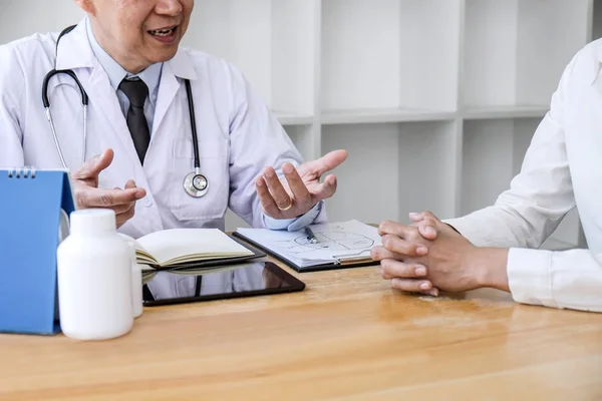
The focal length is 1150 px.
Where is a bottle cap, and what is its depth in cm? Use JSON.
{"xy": [93, 222], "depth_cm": 122.0}
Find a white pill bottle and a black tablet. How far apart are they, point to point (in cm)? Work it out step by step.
White pill bottle: pixel (94, 278), depth ≈ 122.9 cm
Black tablet: pixel (217, 284), depth ≈ 144.5 cm
Offset across the image ≈ 11.7 cm
Depth offset = 144.5 − 122.9 = 21.6 cm
Total distance = √(offset across the image² + depth offset²) = √(11.7² + 21.6²) = 24.6 cm
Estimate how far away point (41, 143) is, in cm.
186.1
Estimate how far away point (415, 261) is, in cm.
143.3
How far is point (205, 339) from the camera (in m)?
1.263
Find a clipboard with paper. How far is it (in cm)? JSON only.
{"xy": [322, 252], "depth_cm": 159.1}
